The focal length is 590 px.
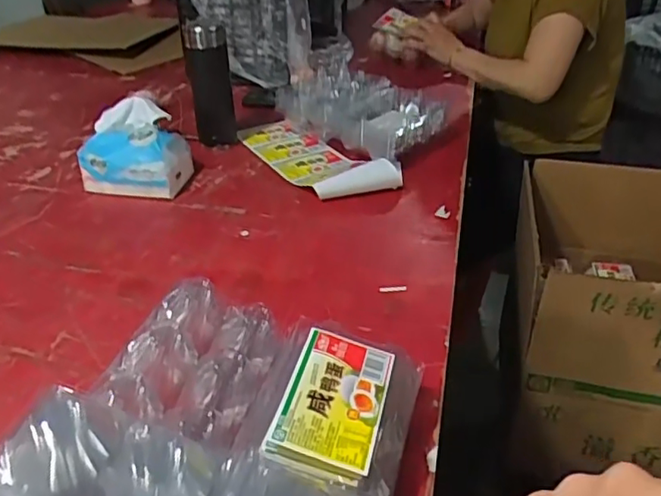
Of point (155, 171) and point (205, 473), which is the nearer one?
point (205, 473)

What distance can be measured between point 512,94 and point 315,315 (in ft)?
3.20

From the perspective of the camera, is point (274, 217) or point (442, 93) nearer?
point (274, 217)

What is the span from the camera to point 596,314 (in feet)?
2.76

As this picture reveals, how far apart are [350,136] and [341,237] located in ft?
0.90

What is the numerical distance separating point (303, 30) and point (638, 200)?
816 millimetres

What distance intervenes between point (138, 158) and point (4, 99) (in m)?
0.62

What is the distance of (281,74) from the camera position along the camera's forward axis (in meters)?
1.30

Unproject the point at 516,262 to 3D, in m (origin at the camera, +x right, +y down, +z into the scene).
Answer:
(0.430, 0.034, 1.356)

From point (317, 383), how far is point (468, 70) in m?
1.17

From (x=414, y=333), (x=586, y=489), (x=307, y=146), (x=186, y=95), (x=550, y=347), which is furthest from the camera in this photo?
(x=186, y=95)

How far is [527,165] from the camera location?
119.8cm

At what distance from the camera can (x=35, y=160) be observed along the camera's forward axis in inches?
37.79

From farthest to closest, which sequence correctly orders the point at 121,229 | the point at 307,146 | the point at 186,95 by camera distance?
the point at 186,95
the point at 307,146
the point at 121,229

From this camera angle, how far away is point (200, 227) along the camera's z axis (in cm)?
78.5

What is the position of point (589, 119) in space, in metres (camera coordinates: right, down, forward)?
(0.604, -0.300, 1.369)

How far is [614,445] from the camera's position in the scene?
3.162ft

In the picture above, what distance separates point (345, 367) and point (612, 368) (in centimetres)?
61.2

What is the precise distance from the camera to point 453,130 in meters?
1.03

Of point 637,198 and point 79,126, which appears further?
point 637,198

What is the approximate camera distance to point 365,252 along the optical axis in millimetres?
720

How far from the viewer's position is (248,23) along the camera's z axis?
1283mm

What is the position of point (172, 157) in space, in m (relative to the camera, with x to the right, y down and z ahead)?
(-0.229, -0.131, 0.851)
